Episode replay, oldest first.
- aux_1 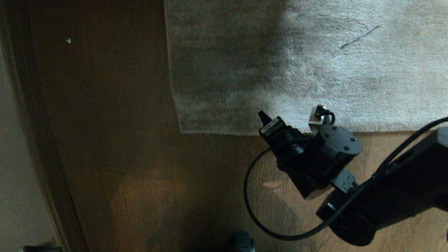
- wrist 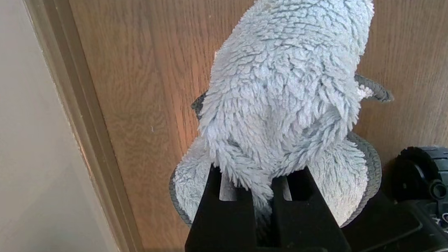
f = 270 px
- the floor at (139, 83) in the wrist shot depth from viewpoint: 46.8cm.
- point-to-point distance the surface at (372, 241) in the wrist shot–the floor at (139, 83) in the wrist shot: 42.0cm.
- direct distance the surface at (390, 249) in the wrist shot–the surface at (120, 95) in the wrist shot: 46.2cm.
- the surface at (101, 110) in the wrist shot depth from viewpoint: 49.2cm.
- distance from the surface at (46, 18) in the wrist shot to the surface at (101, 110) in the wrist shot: 17.2cm.
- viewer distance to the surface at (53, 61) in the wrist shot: 38.1cm.
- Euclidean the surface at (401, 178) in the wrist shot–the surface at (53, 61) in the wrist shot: 59.8cm.
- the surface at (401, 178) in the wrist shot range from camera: 47.7cm.
